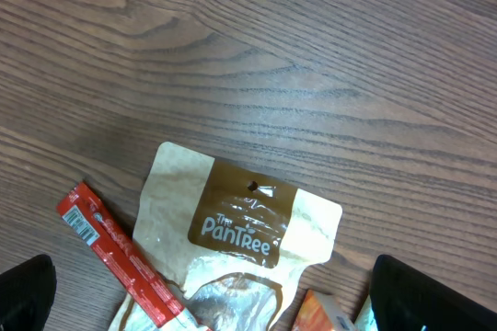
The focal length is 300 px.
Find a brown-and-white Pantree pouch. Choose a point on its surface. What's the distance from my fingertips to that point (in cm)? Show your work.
Where the fingertips would meet: at (205, 272), depth ≈ 9.5 cm
Brown-and-white Pantree pouch: at (232, 231), depth ≈ 22.0 cm
Ahead = object depth − fingertip depth = 22.0 − 9.5 = 12.5 cm
Right of the fingertips ≈ 1.9 cm
Down from the fingertips ≈ 1.4 cm
Straight-line distance = √(ahead² + right² + down²) = √(12.5² + 1.9² + 1.4²) = 12.7 cm
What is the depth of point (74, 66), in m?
0.222
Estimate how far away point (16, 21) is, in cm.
21.6
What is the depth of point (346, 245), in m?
0.249
